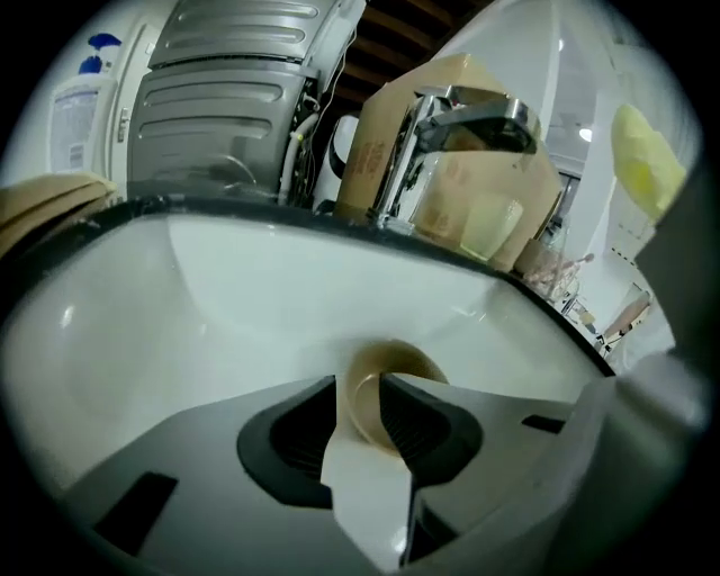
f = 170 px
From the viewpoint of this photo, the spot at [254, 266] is 12.1 cm away.
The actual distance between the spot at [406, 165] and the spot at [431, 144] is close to 3.5 cm.
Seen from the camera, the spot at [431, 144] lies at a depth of 13.5 cm.
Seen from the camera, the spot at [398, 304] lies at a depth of 18.6 cm.
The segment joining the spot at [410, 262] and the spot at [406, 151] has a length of 11.6 cm.
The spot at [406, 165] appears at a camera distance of 15.1 cm.
